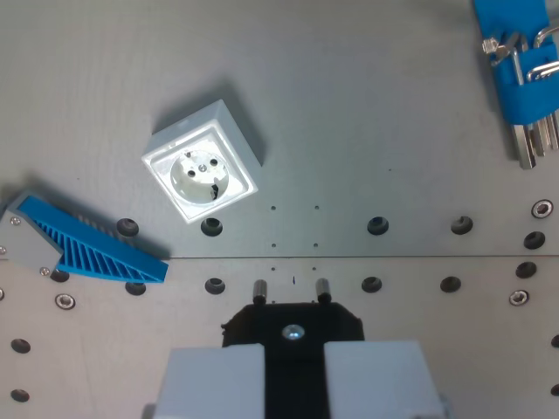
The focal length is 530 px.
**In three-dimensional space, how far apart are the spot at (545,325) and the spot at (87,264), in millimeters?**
405 millimeters.

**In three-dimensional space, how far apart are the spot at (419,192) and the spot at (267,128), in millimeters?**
133 millimeters.

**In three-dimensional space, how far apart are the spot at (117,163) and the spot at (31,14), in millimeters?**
115 millimeters.

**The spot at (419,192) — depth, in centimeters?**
43 centimeters.

